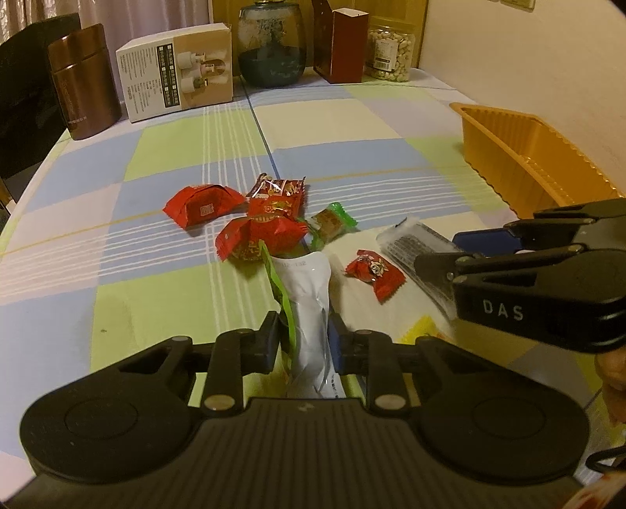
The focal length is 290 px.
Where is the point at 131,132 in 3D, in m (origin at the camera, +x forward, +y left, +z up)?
(0.378, 0.273, 0.183)

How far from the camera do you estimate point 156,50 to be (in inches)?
12.88

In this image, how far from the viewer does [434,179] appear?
0.968 ft

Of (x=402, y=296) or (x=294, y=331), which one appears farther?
(x=402, y=296)

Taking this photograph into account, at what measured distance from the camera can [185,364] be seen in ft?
0.270

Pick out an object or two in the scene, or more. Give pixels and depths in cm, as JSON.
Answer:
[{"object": "silver pouch", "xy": [313, 309], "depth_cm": 15.3}]

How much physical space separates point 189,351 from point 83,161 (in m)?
0.408

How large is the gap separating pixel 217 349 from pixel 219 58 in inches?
17.76

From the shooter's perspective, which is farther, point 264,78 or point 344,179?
point 264,78

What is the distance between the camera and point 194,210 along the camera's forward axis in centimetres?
23.4

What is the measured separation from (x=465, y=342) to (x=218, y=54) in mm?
484

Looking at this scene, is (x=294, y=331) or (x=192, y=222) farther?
(x=192, y=222)

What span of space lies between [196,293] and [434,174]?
0.895ft

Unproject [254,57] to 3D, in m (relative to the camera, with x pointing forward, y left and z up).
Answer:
(0.425, 0.088, 0.329)

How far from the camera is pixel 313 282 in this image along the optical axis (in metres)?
0.169

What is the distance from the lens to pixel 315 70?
0.548 metres

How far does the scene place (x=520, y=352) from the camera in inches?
6.45

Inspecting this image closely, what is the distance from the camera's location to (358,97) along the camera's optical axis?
1.474ft
